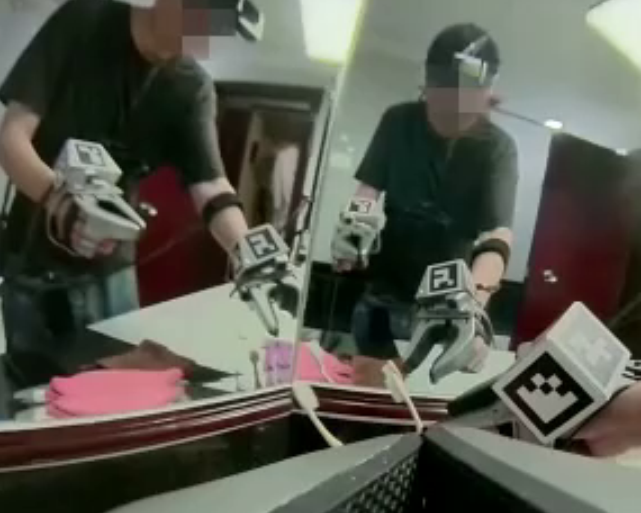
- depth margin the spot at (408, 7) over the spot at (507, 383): 1.13 meters
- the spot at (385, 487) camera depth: 0.08 meters
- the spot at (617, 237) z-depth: 1.58 meters
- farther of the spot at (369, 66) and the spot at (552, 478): the spot at (369, 66)
